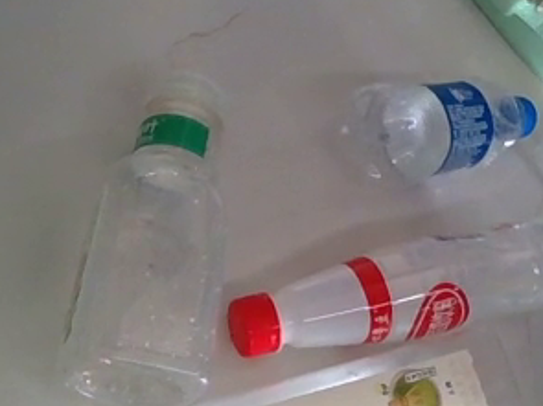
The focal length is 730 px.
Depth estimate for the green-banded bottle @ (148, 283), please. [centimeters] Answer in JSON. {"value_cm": 32.0}
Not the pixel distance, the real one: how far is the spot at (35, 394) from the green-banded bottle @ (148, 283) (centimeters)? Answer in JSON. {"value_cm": 6.7}
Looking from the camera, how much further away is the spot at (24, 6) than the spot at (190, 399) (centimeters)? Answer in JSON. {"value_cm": 9.9}
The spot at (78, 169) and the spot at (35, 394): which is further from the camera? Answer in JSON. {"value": "spot at (78, 169)"}
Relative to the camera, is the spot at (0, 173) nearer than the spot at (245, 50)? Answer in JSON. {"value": true}
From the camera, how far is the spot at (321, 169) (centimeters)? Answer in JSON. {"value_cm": 44.2}
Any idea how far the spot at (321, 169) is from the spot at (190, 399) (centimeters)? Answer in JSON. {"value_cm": 17.9}
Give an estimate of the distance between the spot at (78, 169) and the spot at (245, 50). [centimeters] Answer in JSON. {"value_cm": 13.9}
